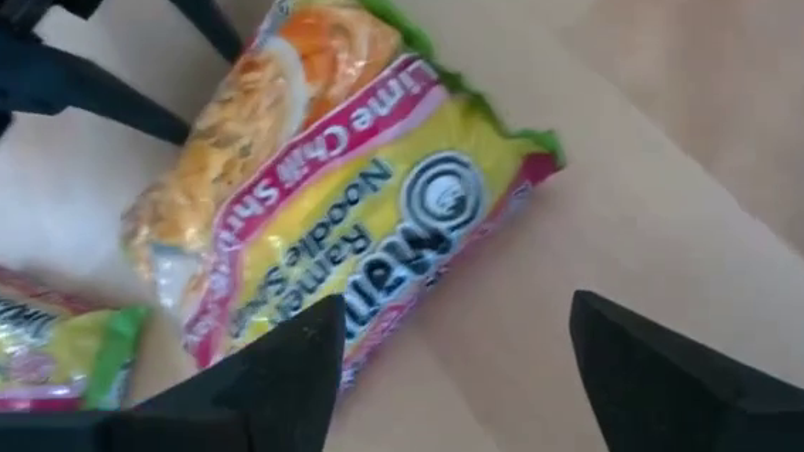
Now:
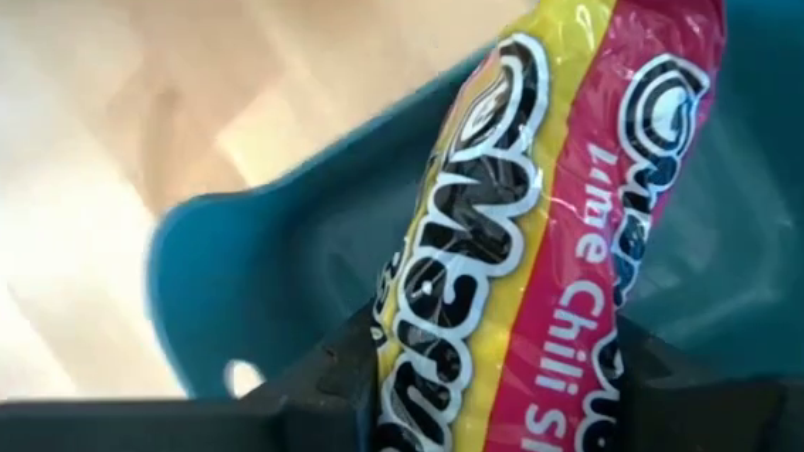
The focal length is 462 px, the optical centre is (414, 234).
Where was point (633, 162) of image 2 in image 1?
moved
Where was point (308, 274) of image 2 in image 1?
out of view
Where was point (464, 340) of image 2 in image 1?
moved
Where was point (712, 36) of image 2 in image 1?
moved
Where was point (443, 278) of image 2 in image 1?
moved
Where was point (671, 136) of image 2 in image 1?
moved
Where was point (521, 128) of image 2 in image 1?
moved
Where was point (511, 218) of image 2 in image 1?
moved
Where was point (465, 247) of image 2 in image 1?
moved
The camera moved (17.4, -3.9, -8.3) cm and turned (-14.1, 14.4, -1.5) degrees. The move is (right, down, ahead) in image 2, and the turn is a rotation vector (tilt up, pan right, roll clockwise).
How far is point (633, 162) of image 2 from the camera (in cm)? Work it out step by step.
In image 1: it moved, so can't triangulate
Estimated depth ≈ 6.9 cm
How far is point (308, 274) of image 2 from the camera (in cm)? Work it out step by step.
In image 1: out of view, so can't triangulate
Estimated depth ≈ 19.2 cm
